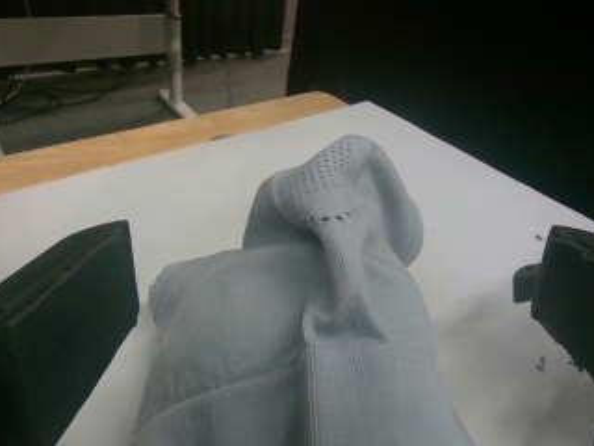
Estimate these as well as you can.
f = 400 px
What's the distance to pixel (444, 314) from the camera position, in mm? The camera is 318 mm from pixel (444, 314).
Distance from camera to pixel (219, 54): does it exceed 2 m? Yes
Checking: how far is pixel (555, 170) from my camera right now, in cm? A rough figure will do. Maybe 72 cm.
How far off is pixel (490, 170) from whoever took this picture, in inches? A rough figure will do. Looks like 20 in.
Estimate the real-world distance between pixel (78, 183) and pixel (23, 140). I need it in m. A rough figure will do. Best guess: 1.41 m.
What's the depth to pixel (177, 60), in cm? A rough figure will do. Its depth is about 169 cm.
